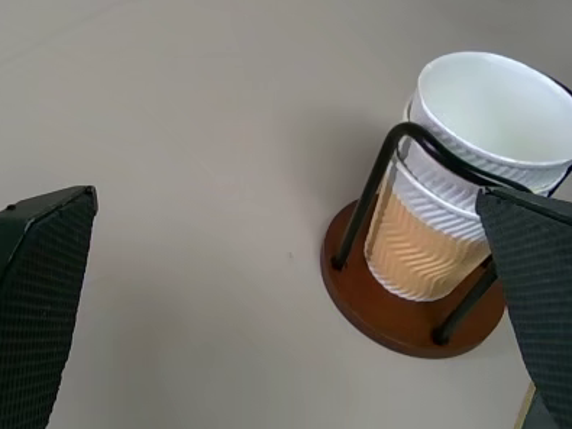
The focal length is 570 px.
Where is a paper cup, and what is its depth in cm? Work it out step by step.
Position in the image: (425, 242)
Endpoints: (375, 211), (466, 276)
Span in pixels = √((466 - 375)² + (276 - 211)²) = 112 px
True span ≈ 5.5 cm
Distance from the camera = focal length · true span / span in pixels = 570 · 5.5 / 112 = 28.0 cm
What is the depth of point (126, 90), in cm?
42.2
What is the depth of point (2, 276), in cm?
6.6
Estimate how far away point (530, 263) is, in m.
0.087
